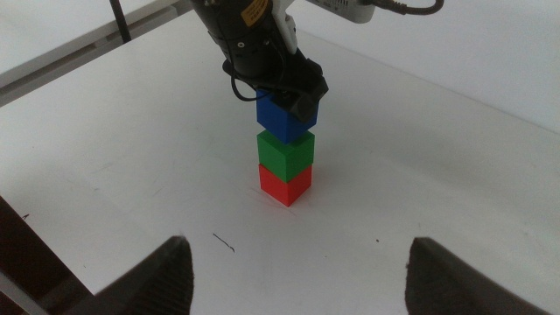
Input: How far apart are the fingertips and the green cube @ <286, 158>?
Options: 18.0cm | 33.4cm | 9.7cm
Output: 33.4cm
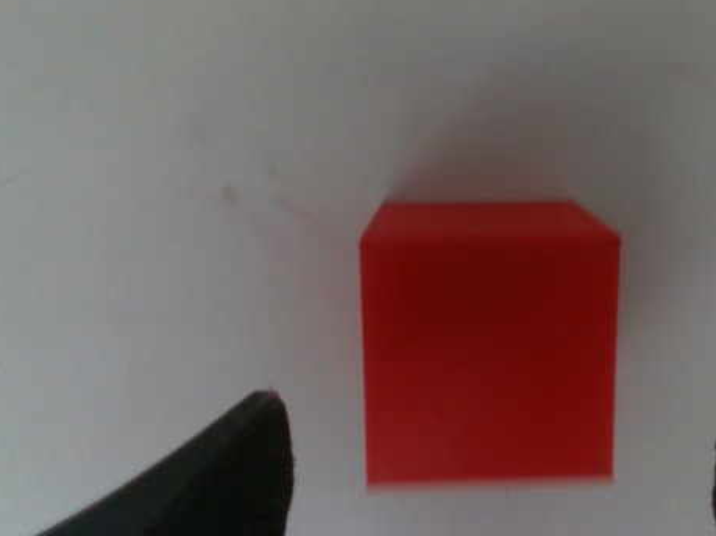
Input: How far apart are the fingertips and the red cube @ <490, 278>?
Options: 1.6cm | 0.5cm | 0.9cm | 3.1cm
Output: 3.1cm
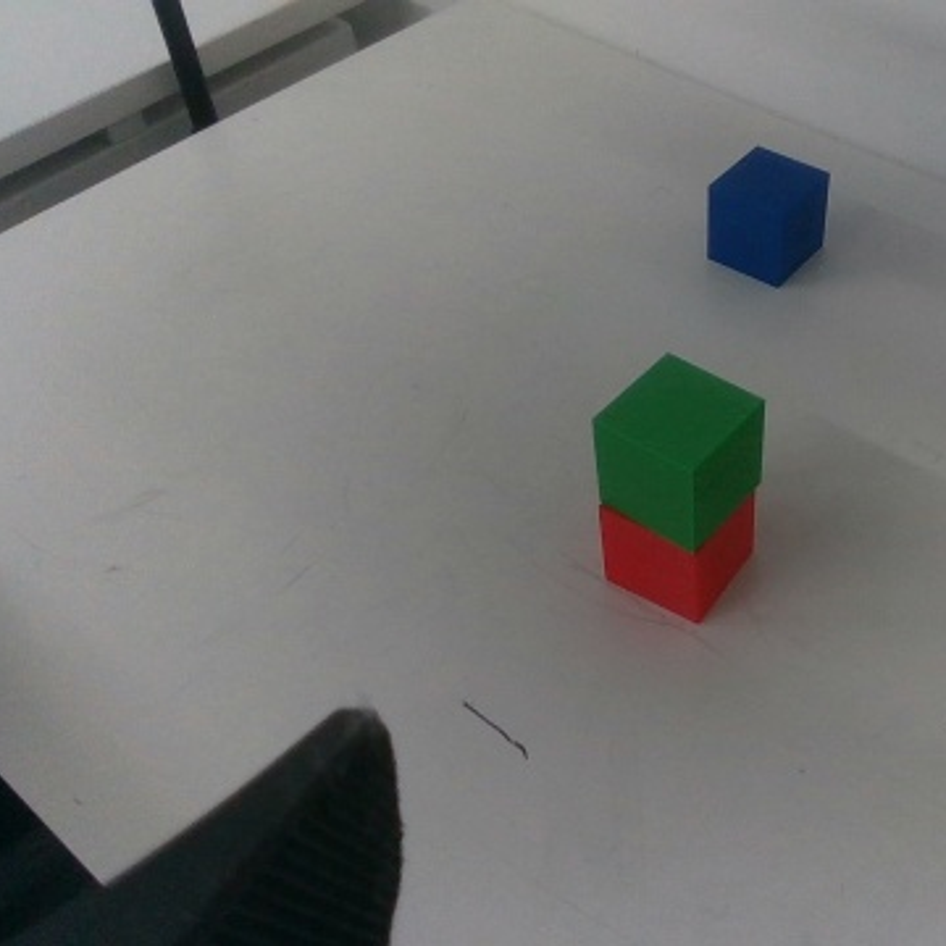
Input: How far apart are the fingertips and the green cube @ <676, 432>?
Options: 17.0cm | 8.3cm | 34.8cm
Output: 34.8cm
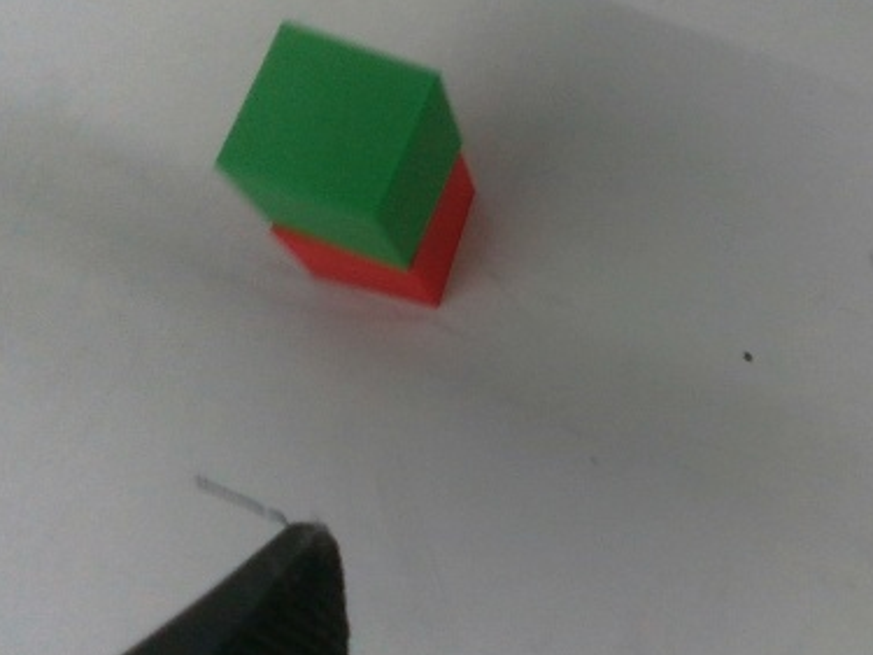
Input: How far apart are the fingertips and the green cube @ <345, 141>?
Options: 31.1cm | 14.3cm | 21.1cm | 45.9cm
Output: 21.1cm
